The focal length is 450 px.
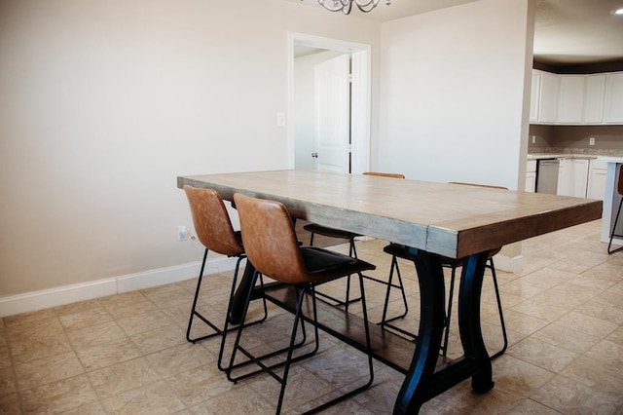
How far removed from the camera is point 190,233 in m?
3.63

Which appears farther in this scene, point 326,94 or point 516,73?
point 326,94

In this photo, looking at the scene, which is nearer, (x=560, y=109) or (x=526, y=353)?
(x=526, y=353)

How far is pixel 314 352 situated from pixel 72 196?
1.98m

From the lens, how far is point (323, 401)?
1954 millimetres

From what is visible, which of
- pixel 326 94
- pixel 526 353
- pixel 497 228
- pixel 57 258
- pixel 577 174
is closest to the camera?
pixel 497 228

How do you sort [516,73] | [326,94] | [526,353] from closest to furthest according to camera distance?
[526,353] < [516,73] < [326,94]

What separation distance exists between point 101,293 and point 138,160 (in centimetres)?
100

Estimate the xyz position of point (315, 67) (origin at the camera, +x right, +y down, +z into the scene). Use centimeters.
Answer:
(5, -167, 534)

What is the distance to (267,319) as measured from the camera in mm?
2852

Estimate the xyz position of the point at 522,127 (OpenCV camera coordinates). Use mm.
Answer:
(1715, -654, 3639)

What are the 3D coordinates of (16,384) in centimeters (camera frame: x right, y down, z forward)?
(-139, 83, 210)

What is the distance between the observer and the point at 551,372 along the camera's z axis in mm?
2162

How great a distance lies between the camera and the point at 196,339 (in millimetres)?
2545

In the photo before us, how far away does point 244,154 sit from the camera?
3.84 meters

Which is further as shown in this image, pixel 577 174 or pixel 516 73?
pixel 577 174

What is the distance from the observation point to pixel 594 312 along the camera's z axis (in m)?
2.91

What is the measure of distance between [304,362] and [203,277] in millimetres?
1644

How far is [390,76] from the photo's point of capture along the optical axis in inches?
182

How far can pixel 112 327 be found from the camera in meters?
2.73

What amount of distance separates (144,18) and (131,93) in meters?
0.54

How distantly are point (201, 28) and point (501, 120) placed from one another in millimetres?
2550

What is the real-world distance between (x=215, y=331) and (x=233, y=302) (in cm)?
20
